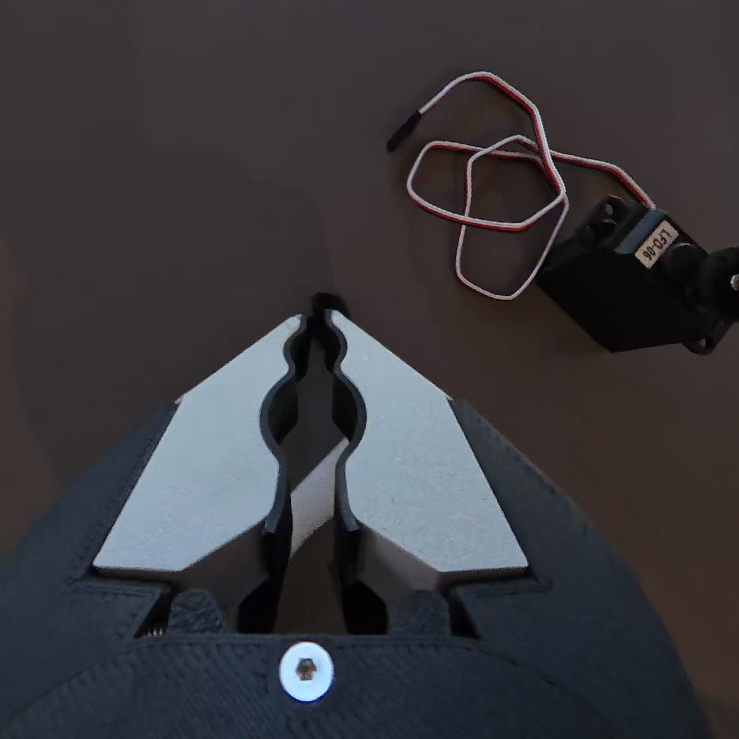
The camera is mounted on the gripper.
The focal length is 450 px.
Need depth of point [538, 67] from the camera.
About 7.1 inches from the camera.
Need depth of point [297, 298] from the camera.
About 6.1 inches from the camera.
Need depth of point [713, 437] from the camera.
About 7.3 inches from the camera.
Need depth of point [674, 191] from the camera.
About 7.5 inches from the camera.
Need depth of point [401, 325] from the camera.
About 6.4 inches from the camera.
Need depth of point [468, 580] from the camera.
About 2.6 inches from the camera.
